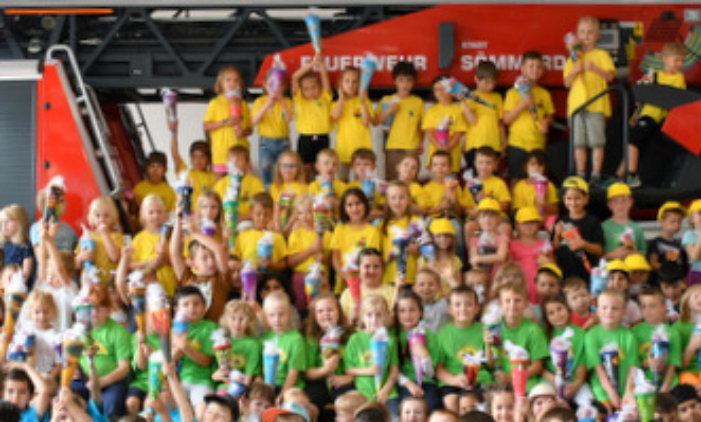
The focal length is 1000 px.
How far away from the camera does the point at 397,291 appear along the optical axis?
678 centimetres

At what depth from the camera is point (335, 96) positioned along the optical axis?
29.6ft

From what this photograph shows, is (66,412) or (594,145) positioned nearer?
(66,412)

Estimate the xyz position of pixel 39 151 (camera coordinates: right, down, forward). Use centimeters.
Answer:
(-269, -51, 871)

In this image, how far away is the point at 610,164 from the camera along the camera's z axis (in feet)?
28.7

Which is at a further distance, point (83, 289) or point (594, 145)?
point (594, 145)

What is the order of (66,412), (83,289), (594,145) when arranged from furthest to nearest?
(594,145)
(83,289)
(66,412)

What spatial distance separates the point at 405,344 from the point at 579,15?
3.71 m

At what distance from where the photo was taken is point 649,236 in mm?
8327

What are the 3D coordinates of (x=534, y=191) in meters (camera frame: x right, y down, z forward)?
(1.50, -0.16, 8.16)

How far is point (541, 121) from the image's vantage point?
28.3 ft

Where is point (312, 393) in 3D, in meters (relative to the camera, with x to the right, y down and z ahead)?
(-0.25, 1.20, 6.61)

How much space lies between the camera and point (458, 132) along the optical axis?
28.1ft

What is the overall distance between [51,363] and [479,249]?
3144 mm

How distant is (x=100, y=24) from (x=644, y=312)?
18.0 ft

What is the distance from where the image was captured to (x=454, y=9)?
888 centimetres

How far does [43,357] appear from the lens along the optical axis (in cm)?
667

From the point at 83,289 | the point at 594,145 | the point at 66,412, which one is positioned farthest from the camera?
the point at 594,145

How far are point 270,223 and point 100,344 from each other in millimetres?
1745

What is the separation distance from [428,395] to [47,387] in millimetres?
2392

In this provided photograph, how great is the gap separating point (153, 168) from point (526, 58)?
3.47 metres

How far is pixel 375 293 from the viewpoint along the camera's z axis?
22.7 feet

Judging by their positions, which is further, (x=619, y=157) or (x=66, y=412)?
(x=619, y=157)
